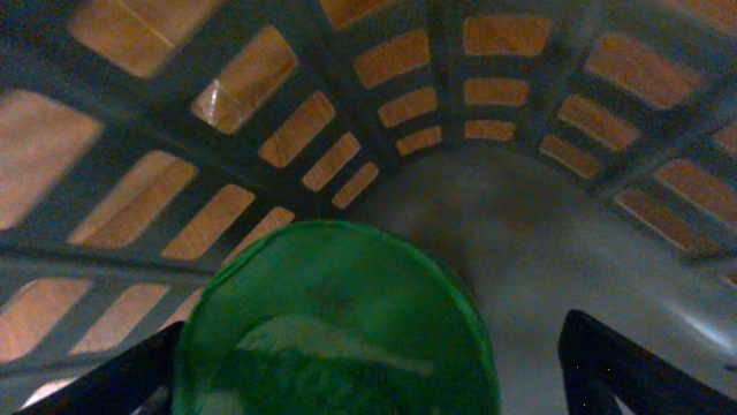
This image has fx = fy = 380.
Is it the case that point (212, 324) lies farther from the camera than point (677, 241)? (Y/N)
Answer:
N
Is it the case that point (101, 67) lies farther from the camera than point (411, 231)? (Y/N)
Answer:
N
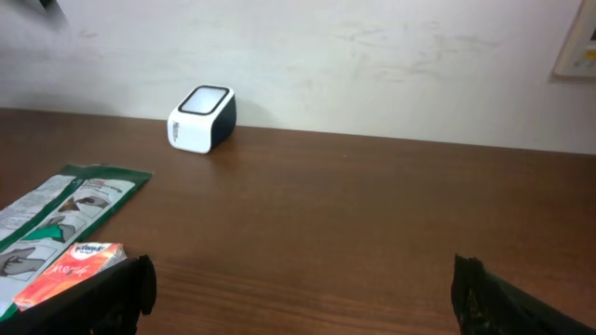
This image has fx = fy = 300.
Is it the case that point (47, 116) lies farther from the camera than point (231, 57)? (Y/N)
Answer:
Y
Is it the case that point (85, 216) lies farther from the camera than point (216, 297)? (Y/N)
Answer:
Y
